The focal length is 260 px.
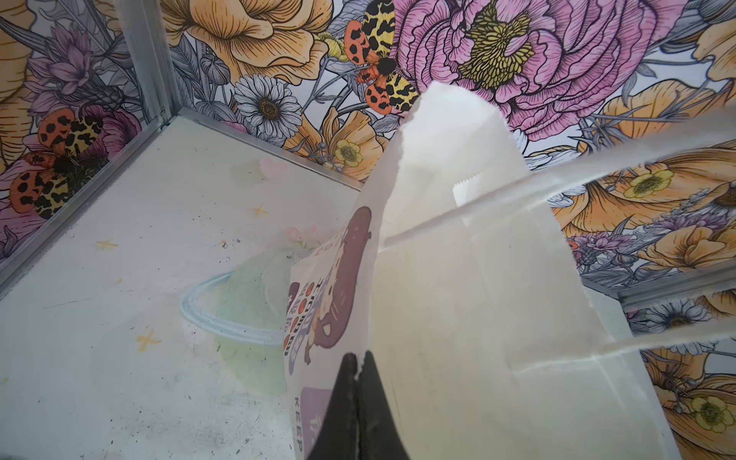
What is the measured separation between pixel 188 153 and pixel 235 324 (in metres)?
0.289

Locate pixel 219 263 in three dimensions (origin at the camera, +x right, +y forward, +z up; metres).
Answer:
(-0.205, 0.379, -0.057)

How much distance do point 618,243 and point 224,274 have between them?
0.806 m

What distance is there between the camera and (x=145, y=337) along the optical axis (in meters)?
0.310

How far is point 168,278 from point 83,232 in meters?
0.122

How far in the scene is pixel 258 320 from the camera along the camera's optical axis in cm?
36.1

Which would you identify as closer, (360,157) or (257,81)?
(257,81)

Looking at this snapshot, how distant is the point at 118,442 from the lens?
263 millimetres

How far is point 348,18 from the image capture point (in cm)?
35.4

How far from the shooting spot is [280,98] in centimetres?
46.6

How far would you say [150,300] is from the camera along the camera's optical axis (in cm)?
32.9

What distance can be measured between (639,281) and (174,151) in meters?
1.099

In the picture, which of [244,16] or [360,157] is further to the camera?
[360,157]

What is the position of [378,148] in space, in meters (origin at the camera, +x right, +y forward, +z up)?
(0.039, 0.503, 0.134)

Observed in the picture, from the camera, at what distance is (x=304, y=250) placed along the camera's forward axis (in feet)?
1.427

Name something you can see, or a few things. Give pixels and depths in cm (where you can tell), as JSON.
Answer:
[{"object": "metal corner rail", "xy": [83, 195], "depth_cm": 38.6}, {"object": "paper bag", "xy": [458, 311]}, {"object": "worktop", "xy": [119, 278], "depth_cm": 32.9}]

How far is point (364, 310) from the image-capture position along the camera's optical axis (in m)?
0.096

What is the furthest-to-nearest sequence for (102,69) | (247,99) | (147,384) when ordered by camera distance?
(247,99), (102,69), (147,384)
